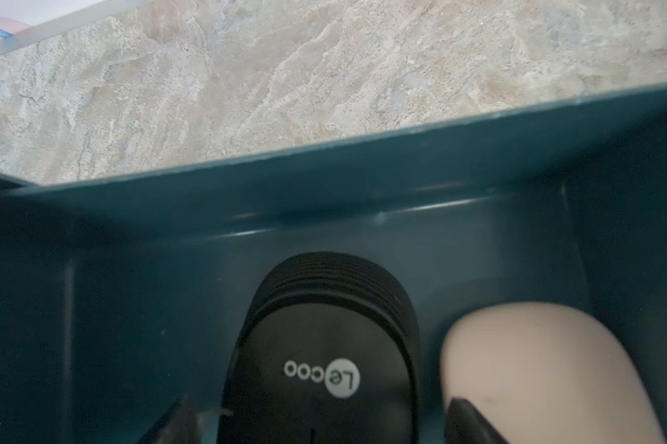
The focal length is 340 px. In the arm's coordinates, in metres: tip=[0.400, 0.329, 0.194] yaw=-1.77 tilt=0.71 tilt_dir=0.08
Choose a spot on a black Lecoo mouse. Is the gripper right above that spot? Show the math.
Black Lecoo mouse: pixel (321, 394)
Going straight down, the gripper lands at: (330, 419)
Error right in the picture ≈ -0.002 m
Error up in the picture ≈ 0.007 m
Picture right, in the arm's axes = (cos(yaw), sin(yaw)) = (cos(-1.77), sin(-1.77)) = (-0.198, -0.980)
Picture up, in the arm's axes = (-sin(yaw), cos(yaw)) = (0.980, -0.198)
Move = error right * picture right + error up * picture up = -0.002 * (-0.198, -0.980) + 0.007 * (0.980, -0.198) = (0.007, 0.001) m
New position = tip + move = (0.400, 0.329) + (0.007, 0.001) = (0.407, 0.330) m
Distance to move = sqrt(0.007^2 + 0.001^2) = 0.007 m
Lined up (within 0.02 m)? 0.007 < 0.02, so yes
